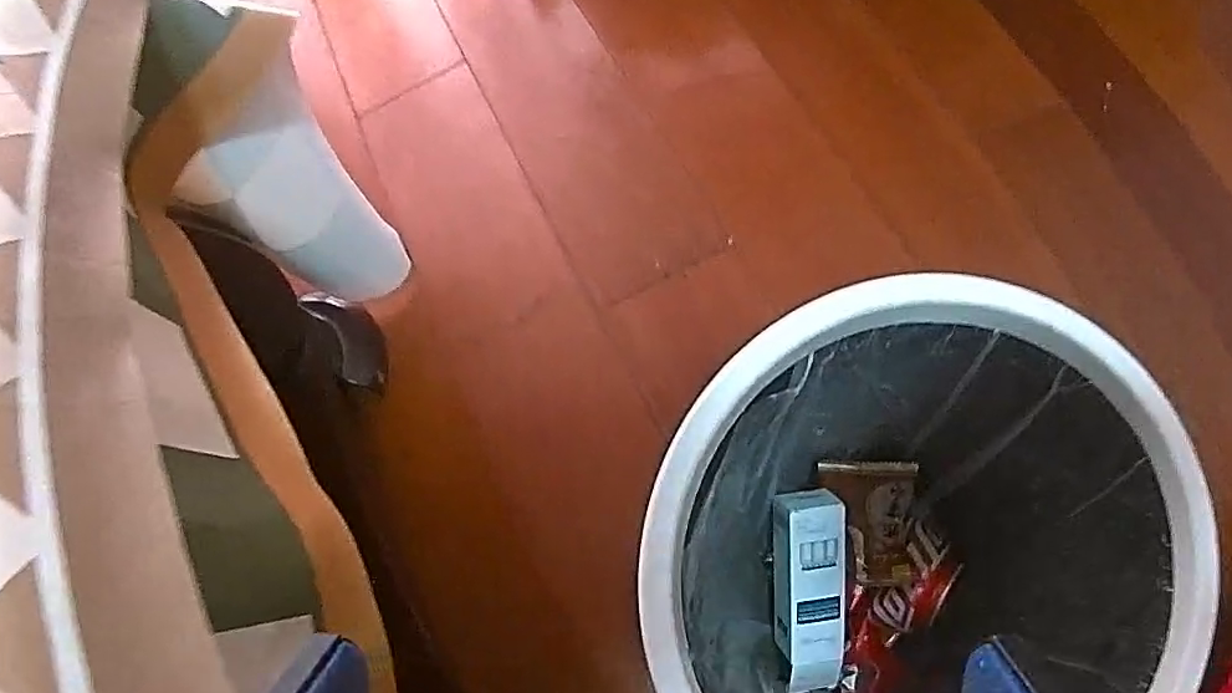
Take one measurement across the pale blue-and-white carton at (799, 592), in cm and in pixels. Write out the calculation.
True size ≈ 4.7 cm
Endpoints: (772, 592), (848, 592)
Size in the image = 848 − 772 = 76 px
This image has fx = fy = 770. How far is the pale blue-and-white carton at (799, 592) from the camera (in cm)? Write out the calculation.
Distance from the camera = focal length × true size / size in the image = 770 × 4.7 / 76 = 47.6 cm
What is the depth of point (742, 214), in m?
0.617
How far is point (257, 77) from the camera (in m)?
0.386
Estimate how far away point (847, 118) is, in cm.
63.0
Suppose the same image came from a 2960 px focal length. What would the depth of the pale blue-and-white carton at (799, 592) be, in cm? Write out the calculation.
Distance from the camera = focal length × true size / size in the image = 2960 × 4.7 / 76 = 183.1 cm
